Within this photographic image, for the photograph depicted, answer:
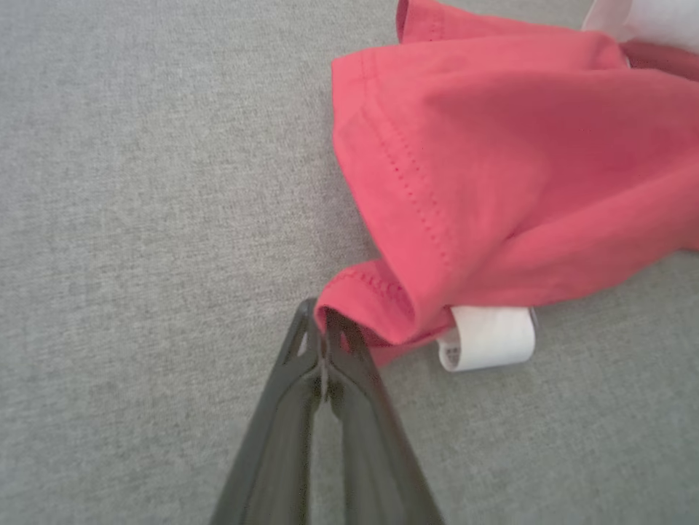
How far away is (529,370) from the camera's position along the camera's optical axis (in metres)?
0.125

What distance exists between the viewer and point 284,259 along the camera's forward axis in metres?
0.120

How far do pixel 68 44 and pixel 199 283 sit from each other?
0.450 feet

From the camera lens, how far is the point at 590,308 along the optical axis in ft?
0.462

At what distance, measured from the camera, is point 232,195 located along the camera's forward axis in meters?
0.127

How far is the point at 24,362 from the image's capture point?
0.090m

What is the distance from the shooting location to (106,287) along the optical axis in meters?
0.104

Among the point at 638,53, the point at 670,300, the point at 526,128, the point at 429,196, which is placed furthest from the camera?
the point at 638,53

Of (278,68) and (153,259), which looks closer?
(153,259)

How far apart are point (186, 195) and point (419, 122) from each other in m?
0.082

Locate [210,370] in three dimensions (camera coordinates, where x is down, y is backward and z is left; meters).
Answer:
(0.032, -0.101, 0.041)

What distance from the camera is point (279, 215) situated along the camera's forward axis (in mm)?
127

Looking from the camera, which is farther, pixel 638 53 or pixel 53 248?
pixel 638 53

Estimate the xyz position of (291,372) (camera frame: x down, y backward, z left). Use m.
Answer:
(0.023, -0.074, 0.012)

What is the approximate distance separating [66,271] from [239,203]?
0.193 feet

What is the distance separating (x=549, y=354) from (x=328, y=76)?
14.8cm

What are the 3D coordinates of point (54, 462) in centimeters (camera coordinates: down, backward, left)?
(5.3, -8.3, 7.8)

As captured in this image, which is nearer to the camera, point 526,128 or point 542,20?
point 526,128

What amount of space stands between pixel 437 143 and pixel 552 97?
0.044m

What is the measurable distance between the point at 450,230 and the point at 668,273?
0.130 meters

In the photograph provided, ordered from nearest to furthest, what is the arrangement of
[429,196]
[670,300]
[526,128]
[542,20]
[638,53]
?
[429,196] → [526,128] → [670,300] → [638,53] → [542,20]

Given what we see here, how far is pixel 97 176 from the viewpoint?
0.120 metres

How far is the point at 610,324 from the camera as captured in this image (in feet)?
0.460
